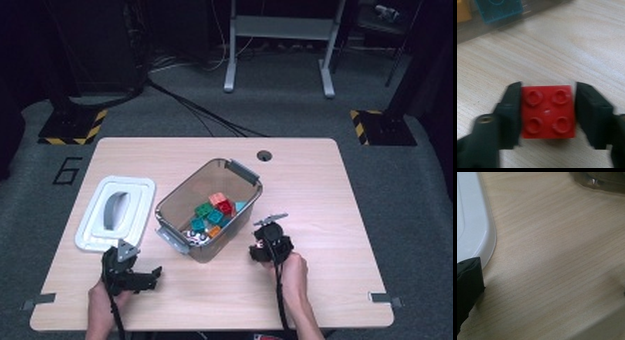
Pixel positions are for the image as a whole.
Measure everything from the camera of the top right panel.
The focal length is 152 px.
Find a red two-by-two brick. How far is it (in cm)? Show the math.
Location: (547, 113)
Opposite edges: (548, 86), (548, 138)
Size in pixels = 138 - 86 = 52 px
Physical size: about 2.9 cm
Depth = focal length * physical size / size in pixels = 152 * 2.9 / 52 = 8.5 cm
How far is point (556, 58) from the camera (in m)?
0.12
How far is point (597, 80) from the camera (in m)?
0.12
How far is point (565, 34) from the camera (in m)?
0.12
